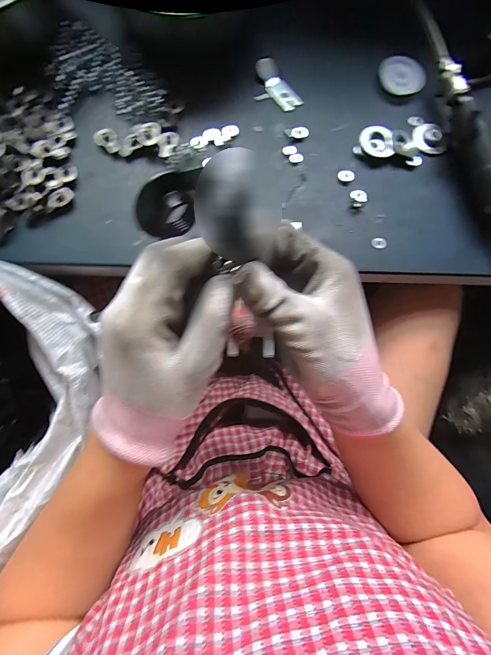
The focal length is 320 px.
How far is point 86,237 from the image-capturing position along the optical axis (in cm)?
33.2

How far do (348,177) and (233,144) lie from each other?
13.3cm

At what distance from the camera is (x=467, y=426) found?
469mm

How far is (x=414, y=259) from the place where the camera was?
35.0 cm

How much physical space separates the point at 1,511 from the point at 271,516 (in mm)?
228

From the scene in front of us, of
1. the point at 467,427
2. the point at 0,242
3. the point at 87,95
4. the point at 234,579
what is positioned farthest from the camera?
the point at 467,427

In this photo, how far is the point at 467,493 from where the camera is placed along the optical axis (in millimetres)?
280

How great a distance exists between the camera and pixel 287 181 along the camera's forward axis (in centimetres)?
35.1

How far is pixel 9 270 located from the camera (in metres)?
0.304

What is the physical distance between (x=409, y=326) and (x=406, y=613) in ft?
0.997

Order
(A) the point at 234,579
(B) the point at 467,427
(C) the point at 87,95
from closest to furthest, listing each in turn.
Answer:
(A) the point at 234,579, (C) the point at 87,95, (B) the point at 467,427

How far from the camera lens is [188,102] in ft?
1.155

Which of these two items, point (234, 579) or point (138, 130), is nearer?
point (234, 579)

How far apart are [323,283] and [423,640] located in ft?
0.603

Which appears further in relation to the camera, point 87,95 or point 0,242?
point 87,95

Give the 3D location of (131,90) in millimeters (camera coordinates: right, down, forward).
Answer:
(-121, -251, 334)

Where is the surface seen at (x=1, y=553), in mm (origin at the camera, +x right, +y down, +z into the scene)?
(-201, 186, 260)

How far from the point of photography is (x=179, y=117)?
13.70 inches

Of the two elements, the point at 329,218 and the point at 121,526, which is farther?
the point at 329,218

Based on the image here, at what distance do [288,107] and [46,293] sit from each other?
1.117 ft

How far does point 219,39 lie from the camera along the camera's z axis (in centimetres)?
33.4

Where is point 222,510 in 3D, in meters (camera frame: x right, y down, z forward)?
(-0.017, 0.133, 0.230)

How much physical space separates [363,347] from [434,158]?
0.319m
